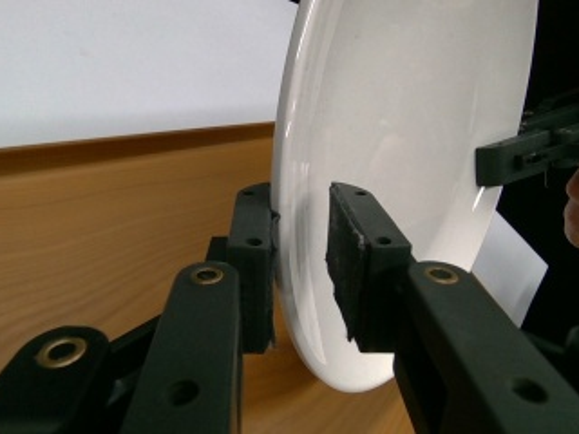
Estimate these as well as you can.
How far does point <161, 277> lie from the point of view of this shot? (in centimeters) Somewhere near 19.0 cm.
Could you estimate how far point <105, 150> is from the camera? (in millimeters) It's about 212 mm away.
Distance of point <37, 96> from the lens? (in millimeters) Roughly 216 mm.
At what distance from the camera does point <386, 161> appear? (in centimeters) Looks like 17.4 cm.
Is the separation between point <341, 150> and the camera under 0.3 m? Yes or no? Yes
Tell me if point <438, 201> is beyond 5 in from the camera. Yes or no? Yes
